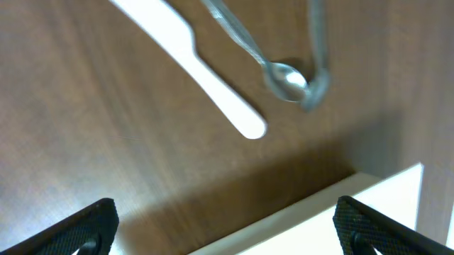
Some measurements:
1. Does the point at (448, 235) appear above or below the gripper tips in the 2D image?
Below.
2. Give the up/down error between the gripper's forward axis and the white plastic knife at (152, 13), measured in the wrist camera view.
Up by 7.4 centimetres.
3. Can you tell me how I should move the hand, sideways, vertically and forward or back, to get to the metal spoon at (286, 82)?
Right by 5.4 centimetres, up by 1.7 centimetres, forward by 13.6 centimetres.
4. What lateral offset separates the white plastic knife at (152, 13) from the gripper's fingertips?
Left by 5.2 centimetres.
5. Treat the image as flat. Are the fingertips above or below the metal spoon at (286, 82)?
Below.
